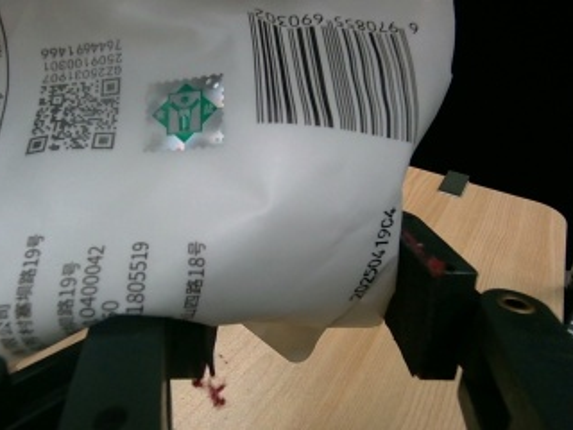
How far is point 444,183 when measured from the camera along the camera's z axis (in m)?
0.385

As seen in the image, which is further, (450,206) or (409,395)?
(450,206)

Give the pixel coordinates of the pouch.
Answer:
(176,169)

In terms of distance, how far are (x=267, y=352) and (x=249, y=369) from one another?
1.5 centimetres

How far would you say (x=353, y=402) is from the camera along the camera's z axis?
195mm

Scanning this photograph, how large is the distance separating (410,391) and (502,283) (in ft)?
0.396

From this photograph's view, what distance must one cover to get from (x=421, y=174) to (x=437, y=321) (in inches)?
14.05

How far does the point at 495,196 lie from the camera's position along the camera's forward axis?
0.378 meters

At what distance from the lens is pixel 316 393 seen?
0.198 meters

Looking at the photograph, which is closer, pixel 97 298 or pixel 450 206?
pixel 97 298

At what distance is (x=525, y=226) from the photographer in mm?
337

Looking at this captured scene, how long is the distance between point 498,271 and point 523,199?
12.5 centimetres

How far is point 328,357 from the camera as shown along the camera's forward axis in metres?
0.216

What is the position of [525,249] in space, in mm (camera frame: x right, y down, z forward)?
(184, 27, 311)

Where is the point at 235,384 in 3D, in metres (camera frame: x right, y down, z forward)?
(-0.026, 0.087, 0.198)

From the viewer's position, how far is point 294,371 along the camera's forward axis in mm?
207

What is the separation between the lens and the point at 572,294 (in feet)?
0.894

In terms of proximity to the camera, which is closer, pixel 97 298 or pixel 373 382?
pixel 97 298
